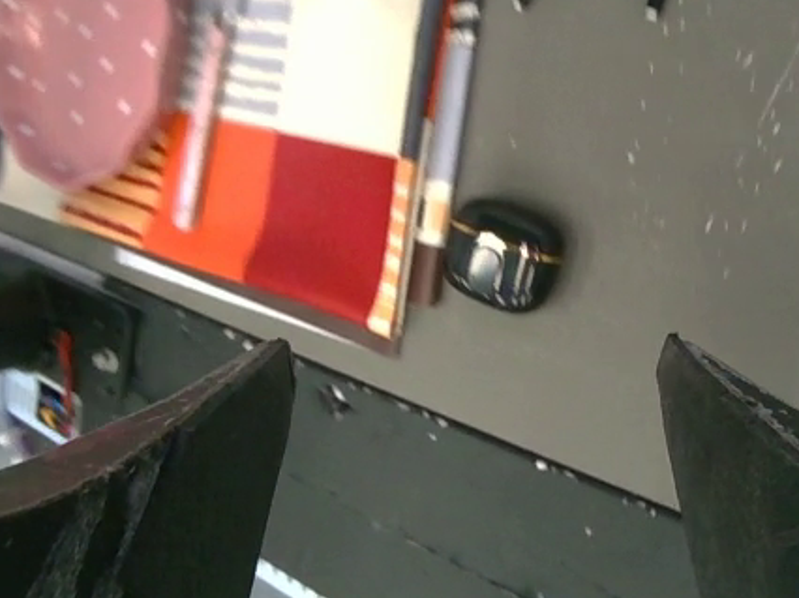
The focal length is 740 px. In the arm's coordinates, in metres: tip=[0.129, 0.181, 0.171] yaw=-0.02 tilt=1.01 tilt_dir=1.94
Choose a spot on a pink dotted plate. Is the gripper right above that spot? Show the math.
Pink dotted plate: at (89, 6)
Where the gripper would land: (694, 317)
Offset right in the image: about -0.376 m
Offset up in the image: about 0.186 m
Image right, in the arm's axes = (cos(yaw), sin(yaw)) = (cos(-0.02), sin(-0.02)) = (1.000, -0.020)
Image up, in the arm's axes = (-sin(yaw), cos(yaw)) = (0.020, 1.000)
Move = offset right * image right + offset up * image up = -0.376 * (1.000, -0.020) + 0.186 * (0.020, 1.000) = (-0.372, 0.194) m
Goal = tip + move = (0.129, 0.181) + (-0.372, 0.194) = (-0.243, 0.375) m
Distance to move = sqrt((-0.372)^2 + 0.194^2) = 0.420 m
Lined up (within 0.02 m)? 0.420 >= 0.02, so no
